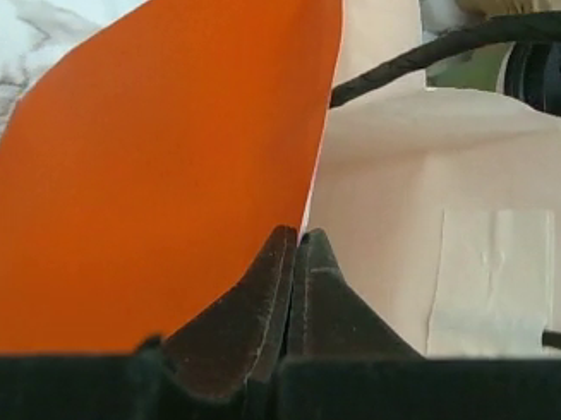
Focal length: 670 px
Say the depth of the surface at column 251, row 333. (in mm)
89 mm or so.

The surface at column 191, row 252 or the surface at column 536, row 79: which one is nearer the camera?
The surface at column 191, row 252 is nearer the lens.

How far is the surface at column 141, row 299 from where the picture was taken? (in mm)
I'd say 168 mm.

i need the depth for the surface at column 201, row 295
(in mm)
It's about 158 mm away.

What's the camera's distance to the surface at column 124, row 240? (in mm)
I'd say 179 mm.

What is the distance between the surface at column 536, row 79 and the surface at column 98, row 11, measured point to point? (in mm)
That's roughly 243 mm.

